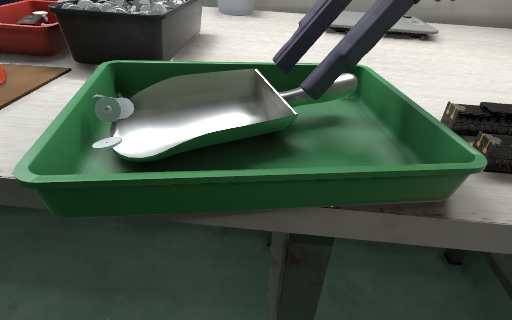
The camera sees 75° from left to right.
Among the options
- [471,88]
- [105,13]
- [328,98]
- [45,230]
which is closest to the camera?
[328,98]

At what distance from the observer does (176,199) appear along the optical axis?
0.185m

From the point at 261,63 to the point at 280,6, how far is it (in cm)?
58.6

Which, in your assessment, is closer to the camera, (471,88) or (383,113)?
(383,113)

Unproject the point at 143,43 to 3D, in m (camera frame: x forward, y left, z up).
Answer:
(0.386, 0.130, 0.135)

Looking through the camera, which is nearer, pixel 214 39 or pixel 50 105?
pixel 50 105

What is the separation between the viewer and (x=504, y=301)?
102.0cm

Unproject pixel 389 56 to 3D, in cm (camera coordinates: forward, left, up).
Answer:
(52.4, -21.0, 16.3)

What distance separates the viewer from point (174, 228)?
1.201 metres

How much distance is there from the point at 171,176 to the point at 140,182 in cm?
1.6

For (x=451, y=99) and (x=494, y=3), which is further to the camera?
(x=494, y=3)

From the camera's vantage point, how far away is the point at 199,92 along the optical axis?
281 mm

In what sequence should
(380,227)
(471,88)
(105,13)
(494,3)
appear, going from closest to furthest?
(380,227), (105,13), (471,88), (494,3)

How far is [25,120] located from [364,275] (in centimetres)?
104.3

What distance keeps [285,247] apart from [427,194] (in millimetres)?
154

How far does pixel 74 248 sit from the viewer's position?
110.1 centimetres

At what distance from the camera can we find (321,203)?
0.665ft

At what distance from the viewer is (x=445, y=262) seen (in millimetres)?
1137

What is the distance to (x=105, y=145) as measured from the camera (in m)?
0.213

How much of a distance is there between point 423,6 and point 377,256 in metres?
0.780

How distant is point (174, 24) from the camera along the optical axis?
42.4 centimetres

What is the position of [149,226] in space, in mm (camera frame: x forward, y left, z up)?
(1203, 385, -241)

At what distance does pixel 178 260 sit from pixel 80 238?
0.357m
